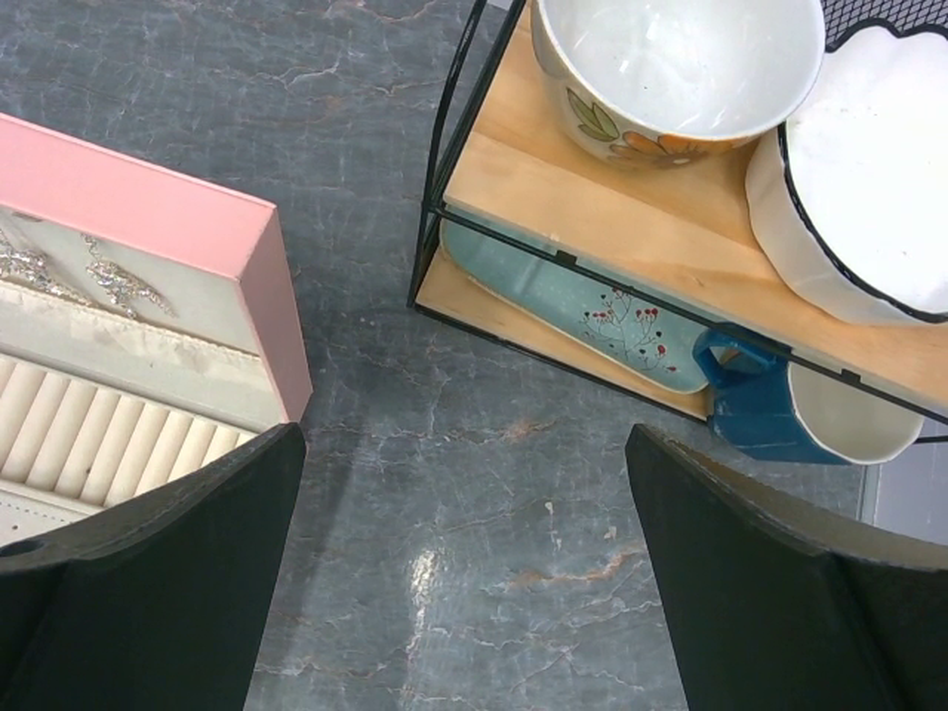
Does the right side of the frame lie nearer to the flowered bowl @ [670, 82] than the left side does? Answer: yes
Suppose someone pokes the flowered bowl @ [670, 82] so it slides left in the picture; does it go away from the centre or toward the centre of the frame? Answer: toward the centre
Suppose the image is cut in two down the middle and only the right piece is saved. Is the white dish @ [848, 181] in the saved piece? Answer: yes
